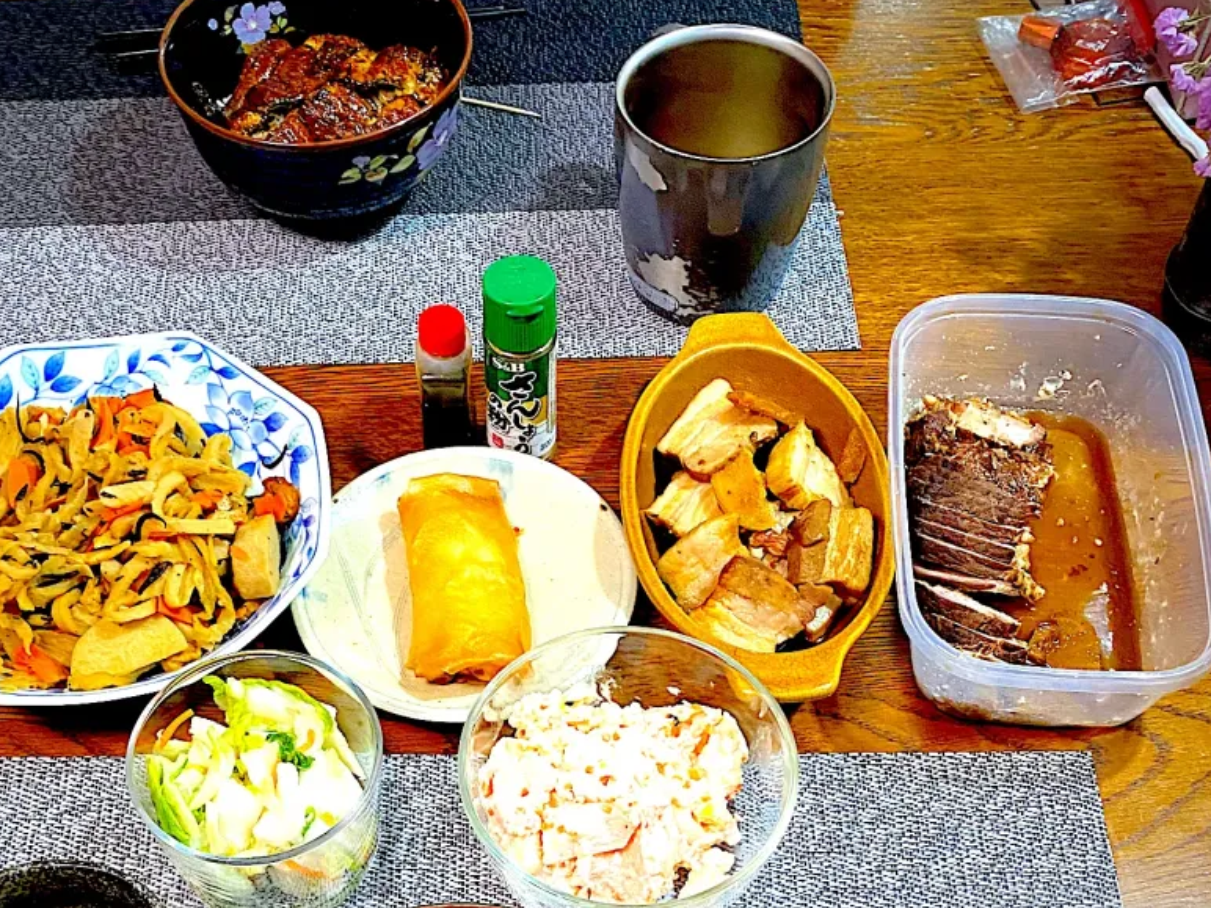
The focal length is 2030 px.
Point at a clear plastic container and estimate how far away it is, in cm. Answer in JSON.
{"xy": [1145, 472], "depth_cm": 81.1}
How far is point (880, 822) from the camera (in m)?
0.756
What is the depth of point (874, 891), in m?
0.743
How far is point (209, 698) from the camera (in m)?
0.741
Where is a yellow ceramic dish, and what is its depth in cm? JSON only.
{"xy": [830, 425], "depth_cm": 80.2}
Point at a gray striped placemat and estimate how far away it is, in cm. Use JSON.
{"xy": [281, 292], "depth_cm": 90.1}
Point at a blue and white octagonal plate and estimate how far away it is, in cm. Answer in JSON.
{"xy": [72, 381], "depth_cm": 81.6}
